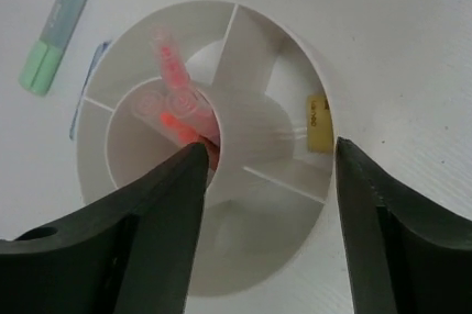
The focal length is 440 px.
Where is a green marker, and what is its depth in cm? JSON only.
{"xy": [45, 57], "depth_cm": 35.5}
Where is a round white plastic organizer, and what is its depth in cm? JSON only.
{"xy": [255, 74], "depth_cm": 25.4}
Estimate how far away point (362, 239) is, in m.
0.093
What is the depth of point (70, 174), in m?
0.353
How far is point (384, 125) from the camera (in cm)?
27.4
